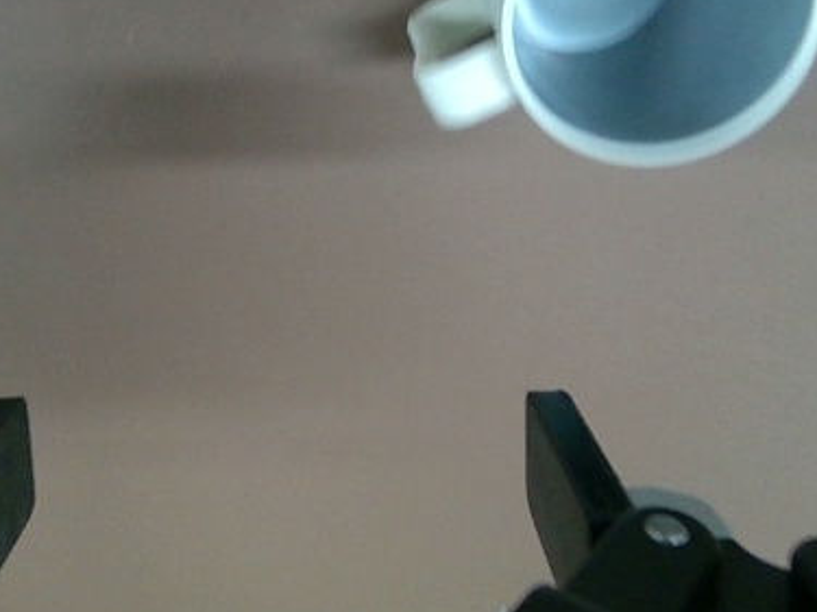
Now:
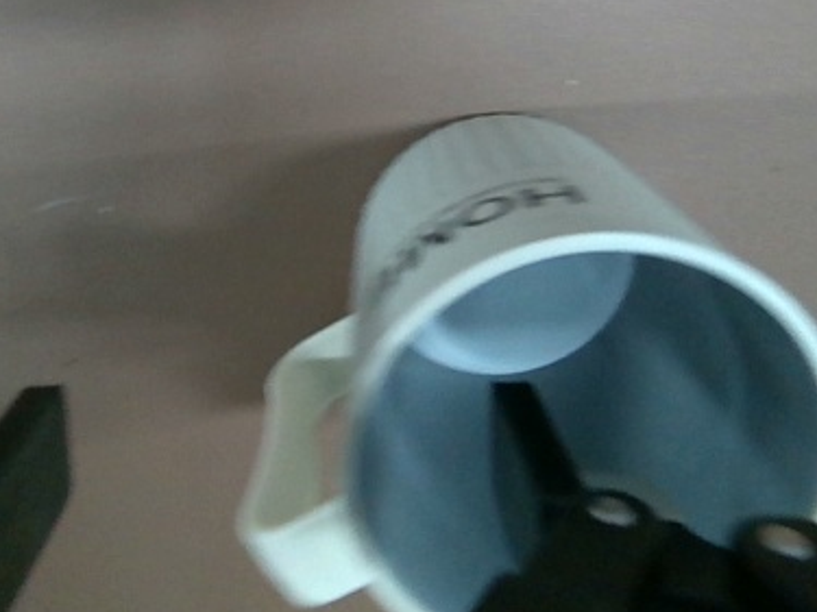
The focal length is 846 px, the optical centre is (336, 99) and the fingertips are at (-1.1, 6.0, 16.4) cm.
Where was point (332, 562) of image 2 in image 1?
[480, 80]
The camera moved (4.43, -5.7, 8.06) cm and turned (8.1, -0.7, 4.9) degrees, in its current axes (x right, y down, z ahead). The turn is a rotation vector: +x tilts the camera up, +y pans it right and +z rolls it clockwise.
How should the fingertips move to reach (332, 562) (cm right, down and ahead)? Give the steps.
Match in image 1: (480, 80)
Lens distortion: small
With the camera's turn undone = (480, 80) rotated by (-8.1, 0.7, -4.9) degrees = (495, 187)
Shift in y = 187 - 562 = -375 px
Pixels from centre = 187 - 99 = 88 px
Depth = (focal length × move down - pixels from centre × move ahead) / shift = (846 × (-5.7) - 88 × 8.06) / (-375) = (-4822.2 - 709.28) / (-375) = -5531.48 / (-375) = 14.8 cm
Right of the camera = (x - centre x) × depth / focal length = (332 - 336) × 14.8 / 846 = -0.1 cm
Down from the camera = (y - centre y) × depth / focal length = (562 - 99) × 14.8 / 846 = 8.1 cm
Offset = (right, down, depth) - fingertips = (-0.1, 8.1, 14.8) - (-1.1, 6.0, 16.4) = (1.0, 2.1, -1.6) cm
Between the fingers? no
